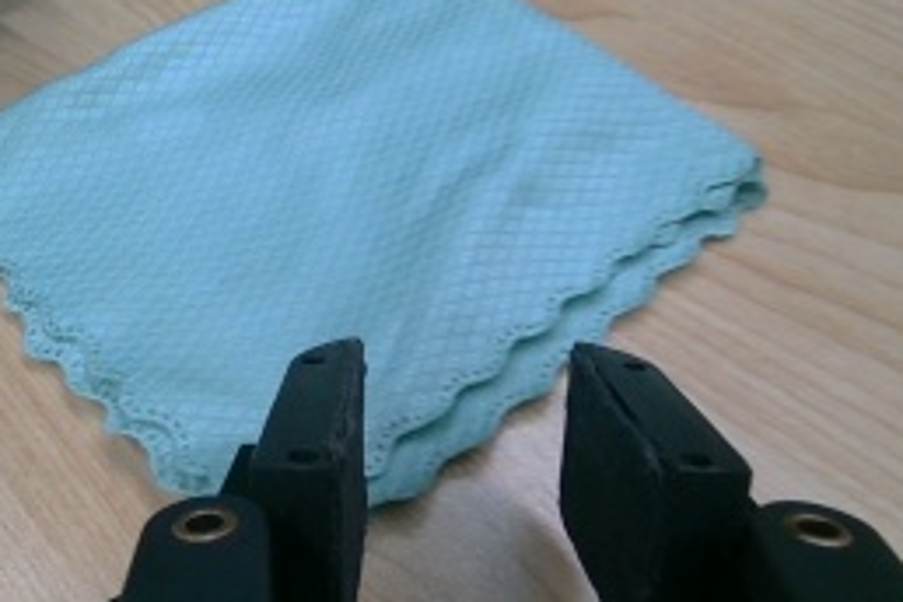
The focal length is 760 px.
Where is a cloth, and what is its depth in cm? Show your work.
Pixel: (362, 162)
Edges: (77, 391), (579, 39)
Apparent size = √((579 - 77)² + (391 - 39)²) = 613 px
True size ≈ 12.5 cm
Distance = focal length · true size / apparent size = 760 · 12.5 / 613 = 15.5 cm
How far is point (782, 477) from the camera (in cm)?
12.0
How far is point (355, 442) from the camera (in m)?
0.084
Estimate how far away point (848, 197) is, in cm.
15.4
